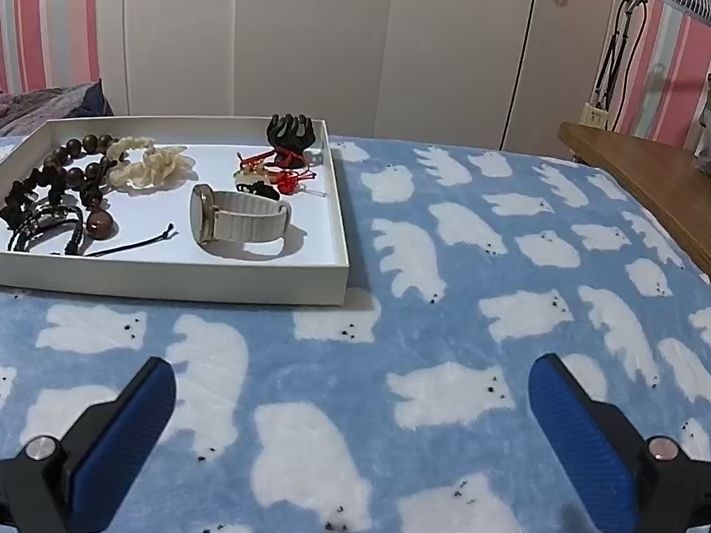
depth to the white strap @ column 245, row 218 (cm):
29.1
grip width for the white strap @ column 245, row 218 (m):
0.053
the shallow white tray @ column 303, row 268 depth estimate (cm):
25.9
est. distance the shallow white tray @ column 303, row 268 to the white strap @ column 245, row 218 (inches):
2.5
